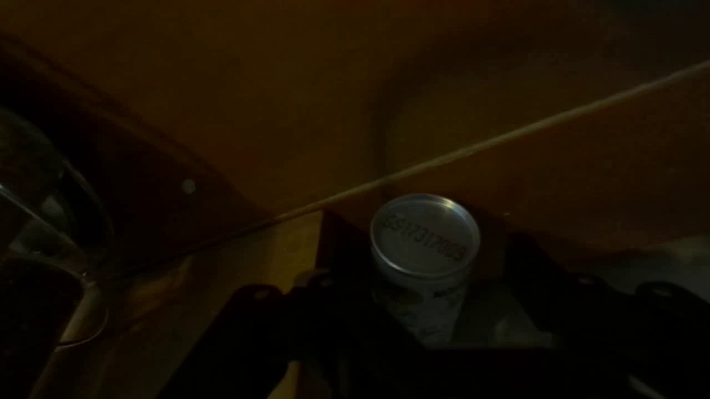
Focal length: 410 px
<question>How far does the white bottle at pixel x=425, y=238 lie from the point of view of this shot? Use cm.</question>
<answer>Approximately 15.1 centimetres.</answer>
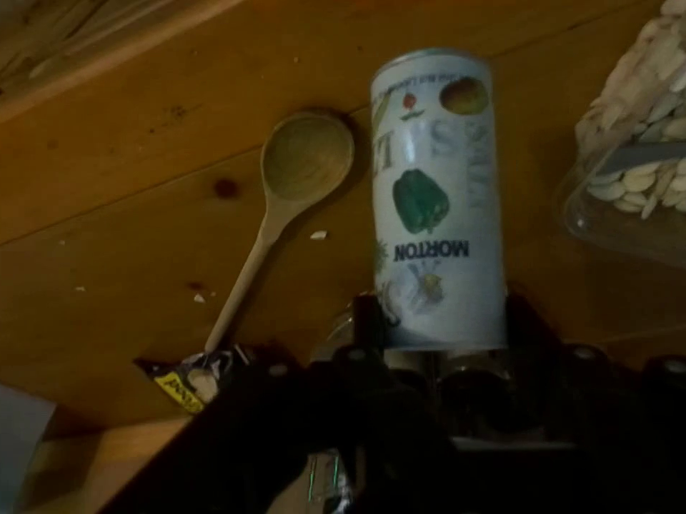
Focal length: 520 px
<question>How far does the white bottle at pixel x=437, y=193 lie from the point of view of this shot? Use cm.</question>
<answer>Approximately 15.0 centimetres.</answer>
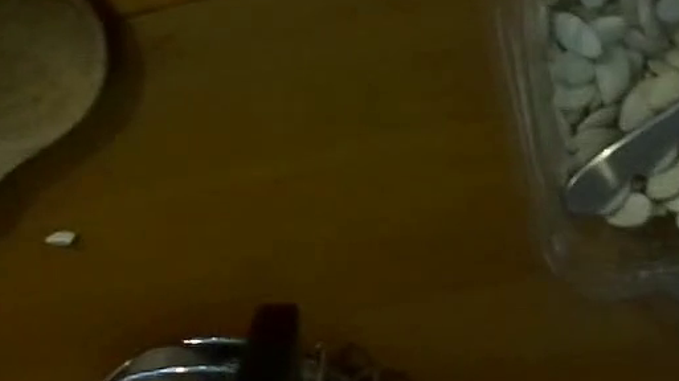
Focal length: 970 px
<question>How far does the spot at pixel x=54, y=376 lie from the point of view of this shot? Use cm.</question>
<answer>Approximately 46.1 centimetres.</answer>
